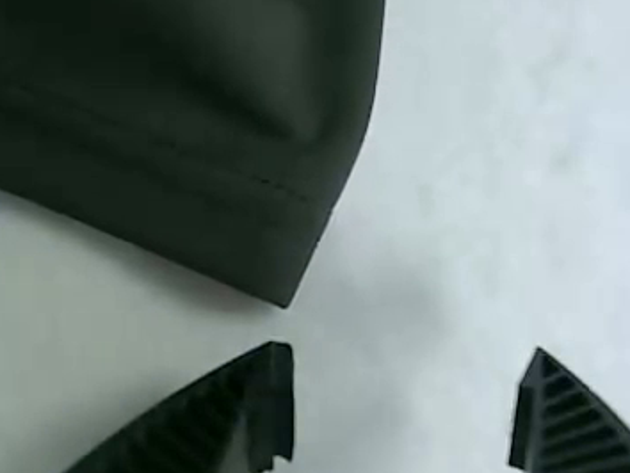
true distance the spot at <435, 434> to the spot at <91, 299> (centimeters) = 6.7
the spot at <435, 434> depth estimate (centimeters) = 14.6
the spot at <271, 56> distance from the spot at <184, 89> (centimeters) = 1.8
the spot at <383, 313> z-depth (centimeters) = 14.9
